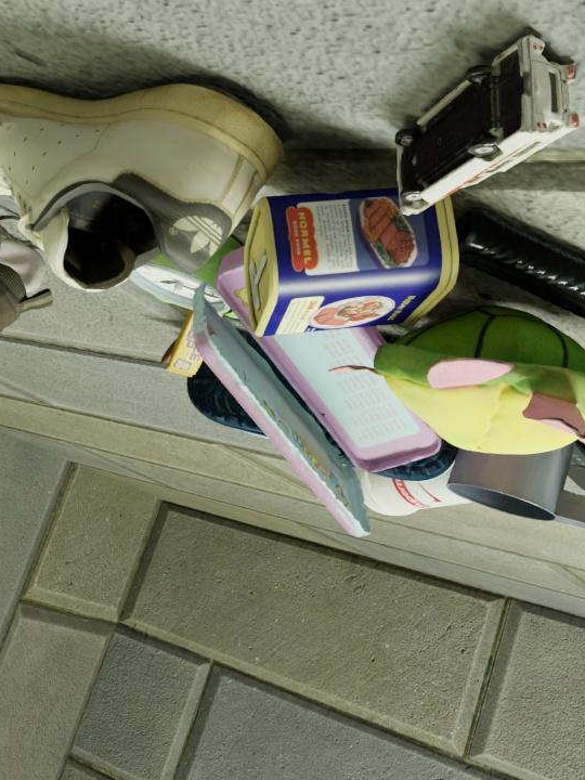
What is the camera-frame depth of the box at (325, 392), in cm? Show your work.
Edge pixels: (224, 255), (402, 468)
True size parallel to the image plane ≈ 18.5 cm
Size in the image = √((402 - 224)² + (468 - 255)²) = 278 px
Focal length ≈ 990 px
Depth = focal length · true size / size in the image = 990 · 18.5 / 278 = 65.9 cm
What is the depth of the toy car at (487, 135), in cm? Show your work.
Edge pixels: (397, 181), (574, 65)
True size parallel to the image plane ≈ 8.9 cm
Size in the image = √((574 - 397)² + (181 - 65)²) = 212 px
Depth = focal length · true size / size in the image = 990 · 8.9 / 212 = 41.6 cm
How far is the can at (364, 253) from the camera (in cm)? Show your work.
Edge pixels: (244, 268), (459, 250)
True size parallel to the image plane ≈ 11.4 cm
Size in the image = √((459 - 244)² + (268 - 250)²) = 216 px
Depth = focal length · true size / size in the image = 990 · 11.4 / 216 = 52.2 cm
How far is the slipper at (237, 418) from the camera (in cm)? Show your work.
Edge pixels: (201, 365), (408, 480)
True size parallel to the image plane ≈ 19.9 cm
Size in the image = √((408 - 201)² + (480 - 365)²) = 237 px
Depth = focal length · true size / size in the image = 990 · 19.9 / 237 = 83.1 cm
